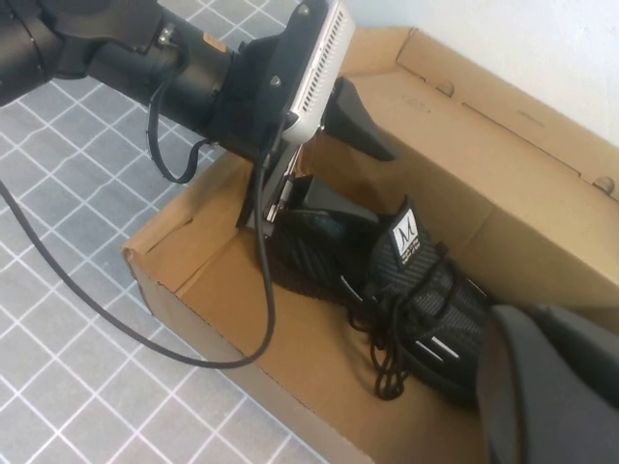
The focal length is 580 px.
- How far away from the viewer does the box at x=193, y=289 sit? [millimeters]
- About 527 millimeters
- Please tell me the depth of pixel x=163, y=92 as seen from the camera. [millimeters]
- About 339 millimeters
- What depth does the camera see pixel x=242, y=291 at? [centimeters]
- About 52.9 centimeters
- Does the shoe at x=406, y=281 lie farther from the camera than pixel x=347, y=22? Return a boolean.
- True
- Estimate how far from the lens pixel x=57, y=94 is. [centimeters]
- About 62.1 centimeters
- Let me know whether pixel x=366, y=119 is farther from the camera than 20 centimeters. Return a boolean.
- True
